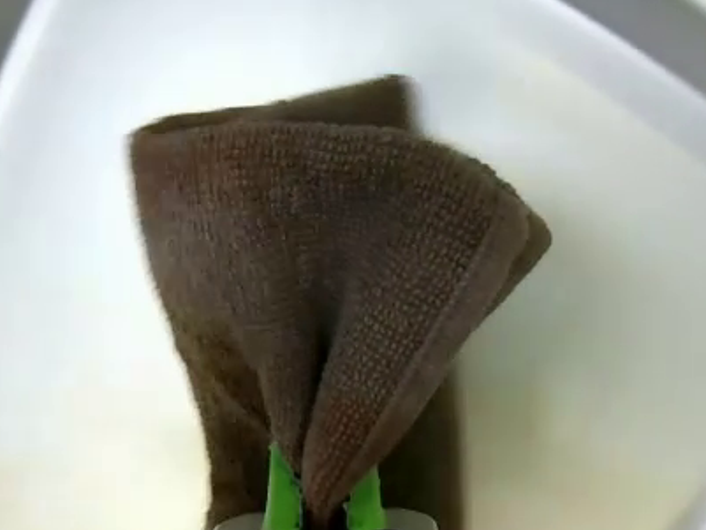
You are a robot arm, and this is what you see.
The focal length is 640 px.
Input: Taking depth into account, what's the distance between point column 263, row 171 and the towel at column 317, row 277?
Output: 0.9 inches
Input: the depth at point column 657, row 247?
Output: 6.4 inches
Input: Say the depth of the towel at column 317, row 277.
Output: 4.9 inches
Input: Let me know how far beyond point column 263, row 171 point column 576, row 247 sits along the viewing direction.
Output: 1.4 inches
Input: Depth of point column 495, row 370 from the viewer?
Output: 6.7 inches
